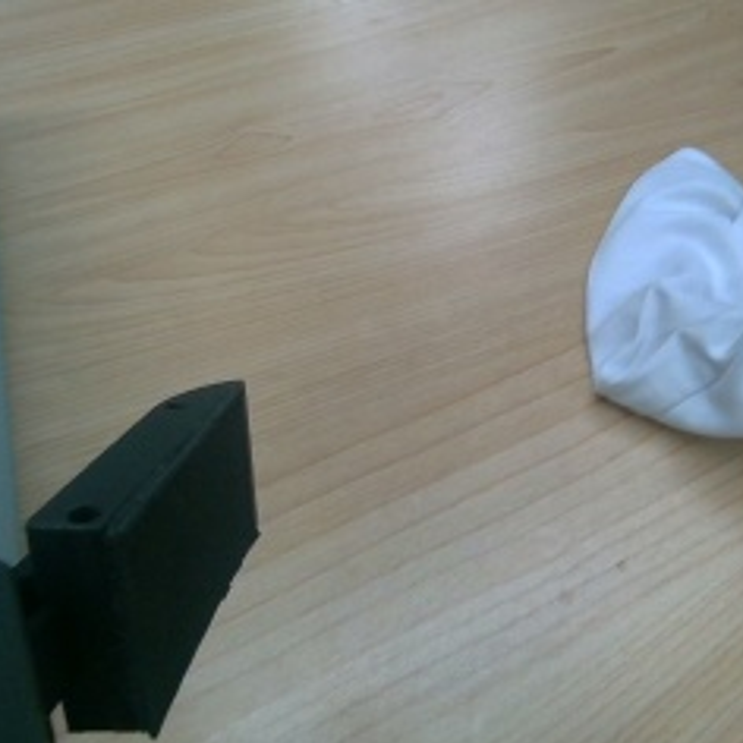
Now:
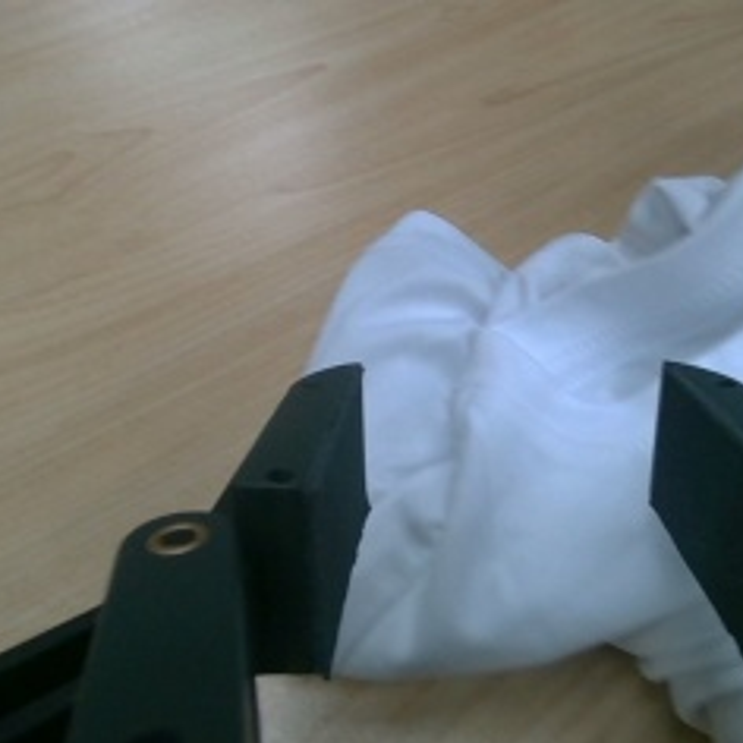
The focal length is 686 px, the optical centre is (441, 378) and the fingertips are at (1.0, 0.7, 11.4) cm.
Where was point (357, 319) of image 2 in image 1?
[643, 208]
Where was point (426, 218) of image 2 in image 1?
[694, 153]
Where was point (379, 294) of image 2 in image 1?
[657, 195]
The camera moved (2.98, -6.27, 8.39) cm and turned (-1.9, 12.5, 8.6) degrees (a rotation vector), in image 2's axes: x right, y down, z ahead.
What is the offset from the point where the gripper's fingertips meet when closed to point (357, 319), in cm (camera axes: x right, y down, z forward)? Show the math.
Same point in image 1: (643, 208)
Lens distortion: small
Corrected for the turn = (643, 208) rotated by (1.9, -12.5, -8.6) degrees = (461, 173)
Disparity in y = 173 - 319 = -146 px
Pixels from centre = 173 - 378 = -205 px
Depth = (focal length * move down - pixels from centre * move ahead) / disparity = (686 * (-6.27) - (-205) * 8.39) / (-146) = (-4301.22 - (-1719.95)) / (-146) = -2581.27 / (-146) = 17.7 cm
Right of the camera = (x - centre x) * depth / focal length = (357 - 441) * 17.7 / 686 = -2.2 cm
Down from the camera = (y - centre y) * depth / focal length = (319 - 378) * 17.7 / 686 = -1.5 cm
From the fingertips = (right, down, depth) - fingertips = (-2.2, -1.5, 17.7) - (1.0, 0.7, 11.4) = (-3.2, -2.2, 6.3) cm
Between the fingers? no
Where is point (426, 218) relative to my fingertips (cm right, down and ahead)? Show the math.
Same point in image 1: (694, 153)
Lens distortion: small
Corrected for the turn = (694, 153) rotated by (1.9, -12.5, -8.6) degrees = (501, 116)
Disparity in y = 116 - 218 = -102 px
Pixels from centre = 116 - 378 = -262 px
Depth = (focal length * move down - pixels from centre * move ahead) / disparity = (686 * (-6.27) - (-262) * 8.39) / (-102) = (-4301.22 - (-2198.18)) / (-102) = -2103.04 / (-102) = 20.6 cm
Right of the camera = (x - centre x) * depth / focal length = (426 - 441) * 20.6 / 686 = -0.5 cm
Down from the camera = (y - centre y) * depth / focal length = (218 - 378) * 20.6 / 686 = -4.8 cm
From the fingertips = (right, down, depth) - fingertips = (-0.5, -4.8, 20.6) - (1.0, 0.7, 11.4) = (-1.5, -5.5, 9.2) cm
Between the fingers? no
